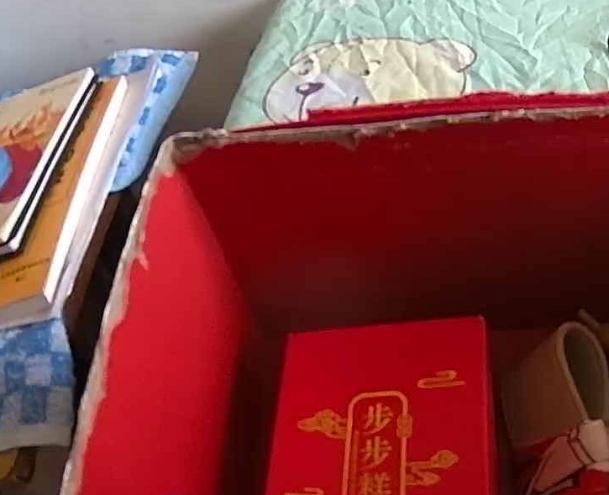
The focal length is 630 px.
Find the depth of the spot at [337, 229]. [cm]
23.9
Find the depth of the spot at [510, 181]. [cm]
21.0
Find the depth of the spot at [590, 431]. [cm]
19.1
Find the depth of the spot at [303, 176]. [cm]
21.9
